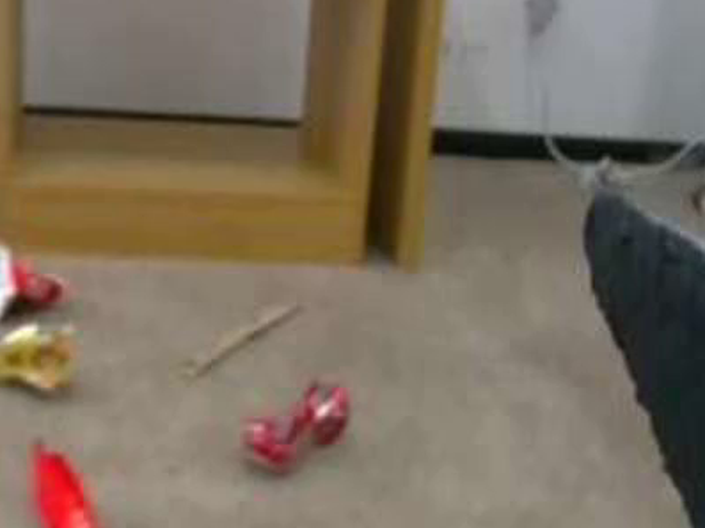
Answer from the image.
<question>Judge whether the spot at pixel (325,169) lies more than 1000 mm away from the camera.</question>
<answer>yes</answer>
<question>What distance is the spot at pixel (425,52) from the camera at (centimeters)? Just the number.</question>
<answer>134.3</answer>
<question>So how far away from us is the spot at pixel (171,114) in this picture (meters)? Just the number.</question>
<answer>1.873</answer>
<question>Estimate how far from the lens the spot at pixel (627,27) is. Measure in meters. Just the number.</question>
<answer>2.150</answer>
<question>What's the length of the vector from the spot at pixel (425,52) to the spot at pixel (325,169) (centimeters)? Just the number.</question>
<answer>23.7</answer>
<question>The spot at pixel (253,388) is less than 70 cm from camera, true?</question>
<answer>no</answer>
